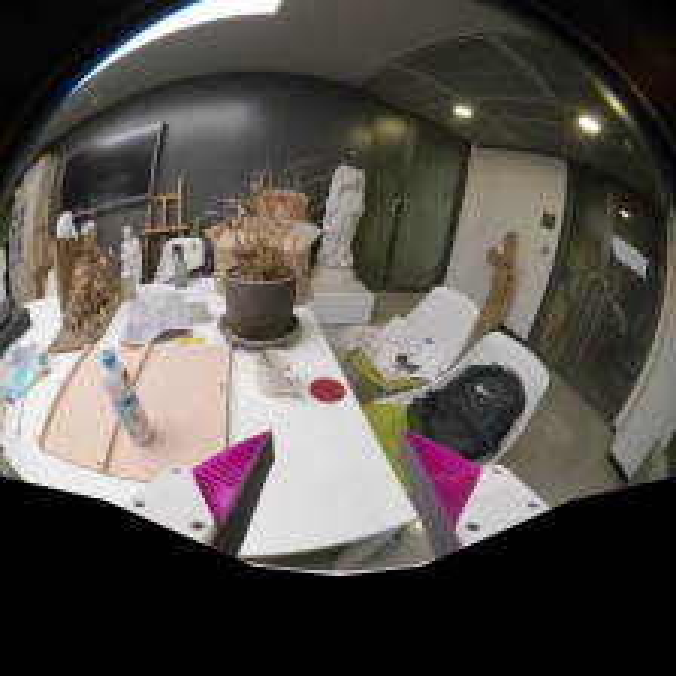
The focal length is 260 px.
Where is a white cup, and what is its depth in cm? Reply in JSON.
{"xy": [273, 360], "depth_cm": 64.4}
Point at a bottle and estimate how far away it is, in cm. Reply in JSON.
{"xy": [131, 427], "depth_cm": 35.4}
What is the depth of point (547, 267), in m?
2.40
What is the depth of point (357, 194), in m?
2.25
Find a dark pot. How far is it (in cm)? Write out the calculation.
Position in the image: (258, 312)
Edges: (227, 303), (294, 303)
Apparent span = 294 - 227 = 67 px
True span ≈ 19.7 cm
Distance from the camera = focal length · true span / apparent span = 260 · 19.7 / 67 = 76.4 cm
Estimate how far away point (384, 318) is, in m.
2.94
